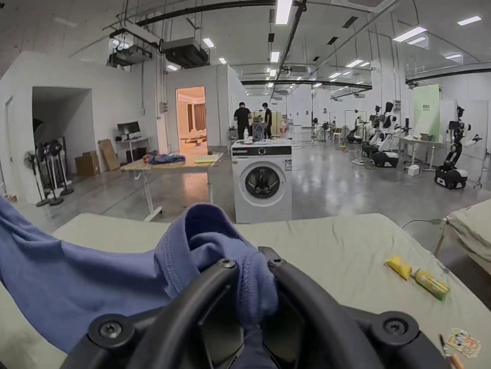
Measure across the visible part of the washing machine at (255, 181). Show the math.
Real span ≈ 55.5 cm
Edge pixels: (233, 183), (288, 180)
Apparent span = √((288 − 233)² + (183 − 180)²) = 55 px
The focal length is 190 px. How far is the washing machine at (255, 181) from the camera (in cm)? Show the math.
Depth = focal length × real span / apparent span = 190 × 55.5 / 55 = 191.7 cm
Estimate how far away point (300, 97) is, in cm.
744.8
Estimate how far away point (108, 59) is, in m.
4.379
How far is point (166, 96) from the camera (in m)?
6.355
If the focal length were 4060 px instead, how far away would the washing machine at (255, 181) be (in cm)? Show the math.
Depth = focal length × real span / apparent span = 4060 × 55.5 / 55 = 4096.9 cm
